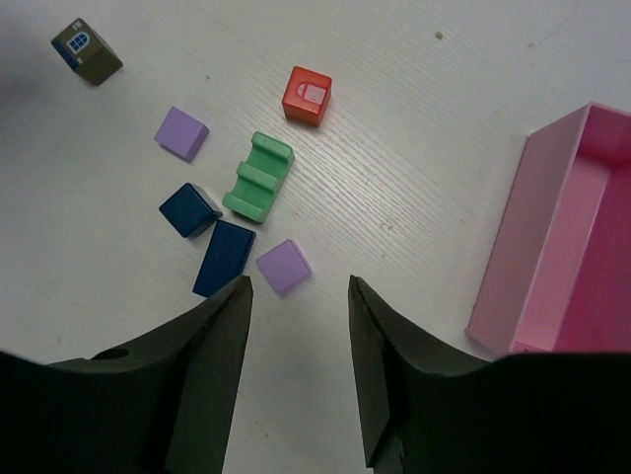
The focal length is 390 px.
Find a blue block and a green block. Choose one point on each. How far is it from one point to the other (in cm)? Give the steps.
Blue block: at (231, 241), depth ≈ 29.3 cm
Green block: at (261, 173), depth ≈ 27.7 cm
Difference in the image plane ≈ 5.5 cm
Depth difference = 29.3 - 27.7 = 1.6 cm
Straight-line distance = sqrt(difference in the image plane^2 + depth difference^2) = sqrt(5.5^2 + 1.6^2) = 5.7 cm
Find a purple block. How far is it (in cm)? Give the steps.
Pixel: (182, 133)
Opposite edges: (162, 123), (200, 146)
Apparent size = sqrt((200 - 162)^2 + (146 - 123)^2) = 44 px
Physical size ≈ 3.2 cm
Distance from the camera = focal length * physical size / apparent size = 390 * 3.2 / 44 = 28.4 cm
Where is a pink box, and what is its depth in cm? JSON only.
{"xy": [555, 291], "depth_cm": 30.4}
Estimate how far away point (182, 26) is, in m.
0.31
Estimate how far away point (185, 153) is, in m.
0.29
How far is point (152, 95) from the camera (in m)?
0.31
